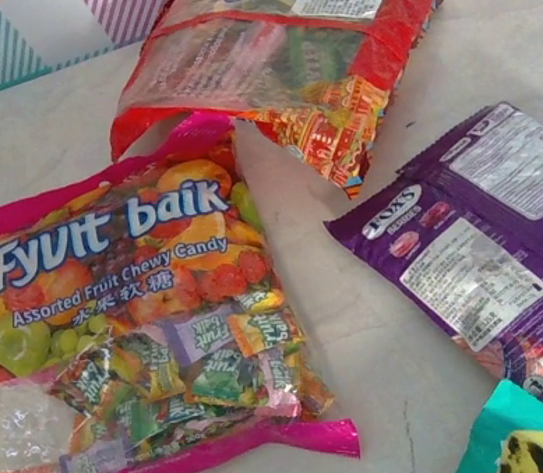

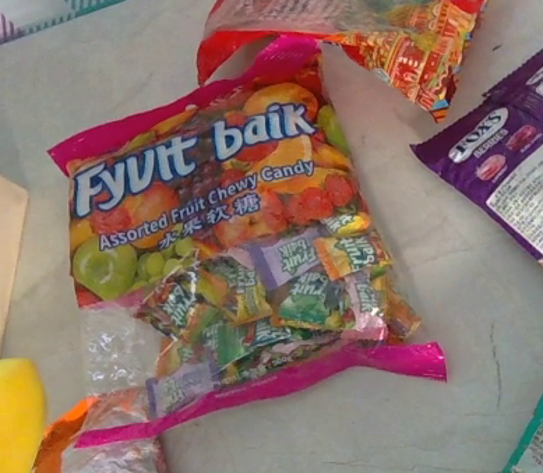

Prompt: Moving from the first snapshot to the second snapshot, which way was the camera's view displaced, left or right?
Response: left

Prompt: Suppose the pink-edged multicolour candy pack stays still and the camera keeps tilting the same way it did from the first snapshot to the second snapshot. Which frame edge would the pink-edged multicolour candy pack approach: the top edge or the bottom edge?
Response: the top edge

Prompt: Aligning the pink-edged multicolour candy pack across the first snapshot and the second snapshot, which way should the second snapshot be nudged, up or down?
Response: down

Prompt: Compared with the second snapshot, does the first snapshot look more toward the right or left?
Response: right

